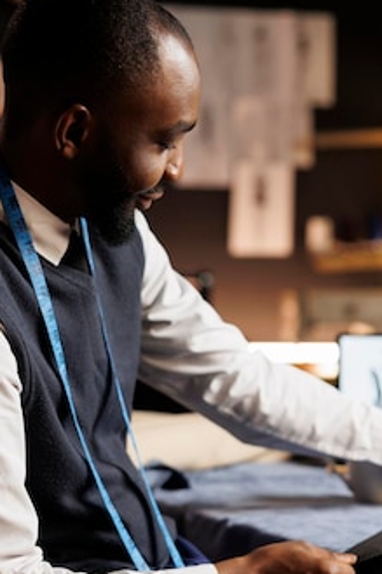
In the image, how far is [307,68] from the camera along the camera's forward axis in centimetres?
606

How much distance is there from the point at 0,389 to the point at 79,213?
275mm

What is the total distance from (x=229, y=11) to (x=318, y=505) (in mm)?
4343

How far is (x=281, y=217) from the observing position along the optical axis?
599 cm

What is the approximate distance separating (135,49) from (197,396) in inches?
23.8

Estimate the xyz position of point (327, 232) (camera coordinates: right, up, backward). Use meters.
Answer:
(0.61, 0.24, -6.04)

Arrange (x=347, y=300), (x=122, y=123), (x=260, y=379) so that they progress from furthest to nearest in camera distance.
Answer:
(x=347, y=300) → (x=260, y=379) → (x=122, y=123)

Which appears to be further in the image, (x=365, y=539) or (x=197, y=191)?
(x=197, y=191)

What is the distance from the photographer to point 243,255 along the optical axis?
597 centimetres

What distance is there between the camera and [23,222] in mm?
1491

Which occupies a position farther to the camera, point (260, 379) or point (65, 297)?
point (260, 379)

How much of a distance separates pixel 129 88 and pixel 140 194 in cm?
13

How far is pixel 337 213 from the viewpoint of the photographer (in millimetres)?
6118

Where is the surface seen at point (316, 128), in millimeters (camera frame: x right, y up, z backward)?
(571, 721, -6114)

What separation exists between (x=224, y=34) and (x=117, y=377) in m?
4.42

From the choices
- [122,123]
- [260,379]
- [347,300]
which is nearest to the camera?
[122,123]

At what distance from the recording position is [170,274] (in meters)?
1.89

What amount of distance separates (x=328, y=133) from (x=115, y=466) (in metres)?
4.68

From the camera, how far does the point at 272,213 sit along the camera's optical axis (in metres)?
5.98

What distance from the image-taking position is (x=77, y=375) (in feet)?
5.09

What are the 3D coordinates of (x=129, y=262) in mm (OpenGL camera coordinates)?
(-79, 32, -1749)

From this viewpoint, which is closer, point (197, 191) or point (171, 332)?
point (171, 332)

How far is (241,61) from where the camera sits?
5.94 metres
